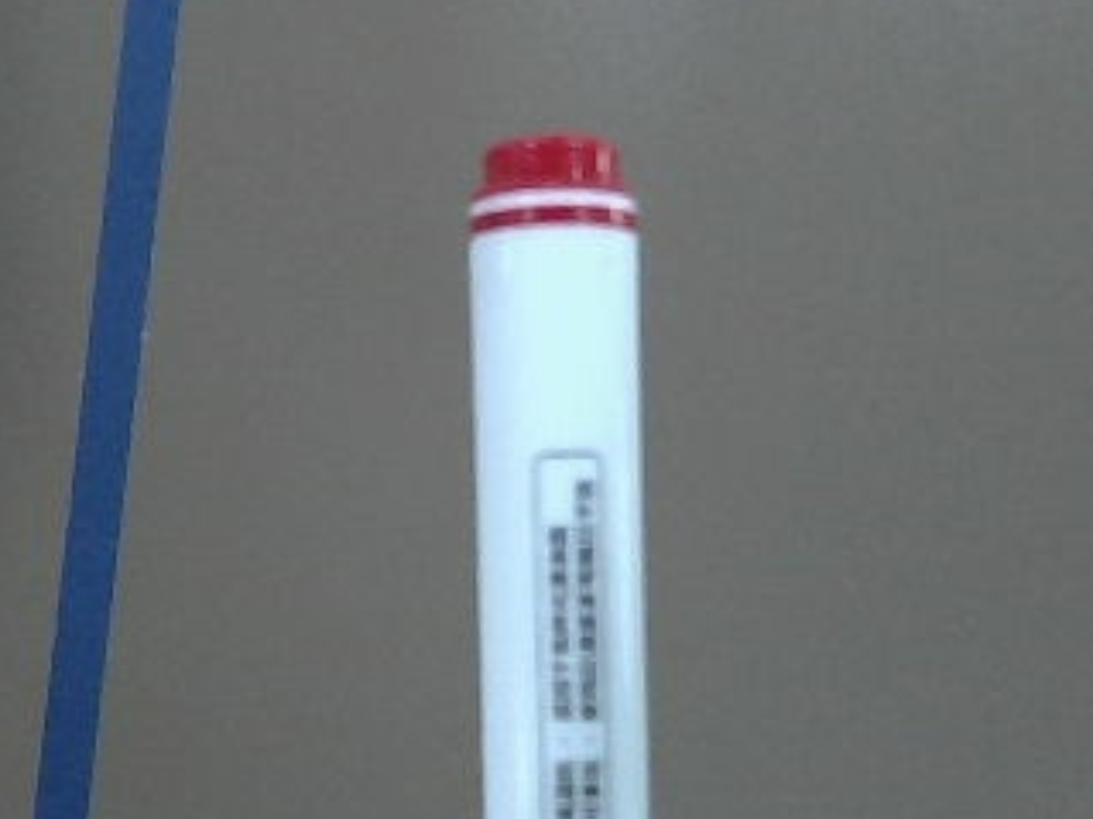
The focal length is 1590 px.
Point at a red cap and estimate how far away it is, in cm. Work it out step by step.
Pixel: (539, 179)
Opposite edges: (483, 184), (620, 180)
Apparent size = √((620 − 483)² + (184 − 180)²) = 137 px
Actual size ≈ 1.2 cm
Depth = focal length × actual size ÷ apparent size = 1590 × 1.2 ÷ 137 = 13.9 cm
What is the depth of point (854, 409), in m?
0.317
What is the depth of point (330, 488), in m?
0.307
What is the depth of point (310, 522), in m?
0.307
